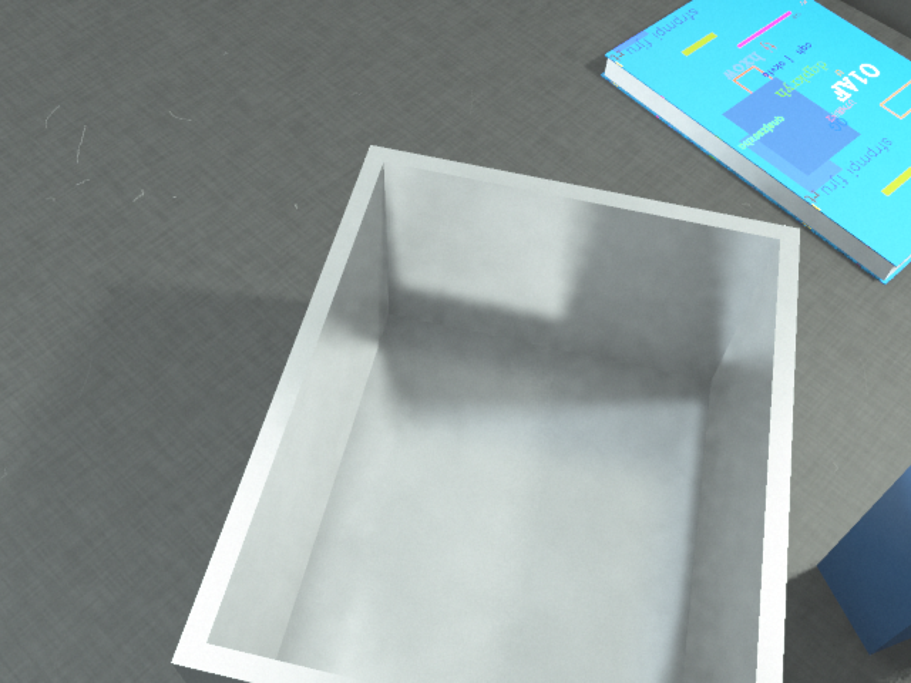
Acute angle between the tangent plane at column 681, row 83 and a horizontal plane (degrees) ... 0°
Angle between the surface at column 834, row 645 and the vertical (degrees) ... 90°
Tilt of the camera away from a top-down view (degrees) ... 34°
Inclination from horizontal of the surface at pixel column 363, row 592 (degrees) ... 0°
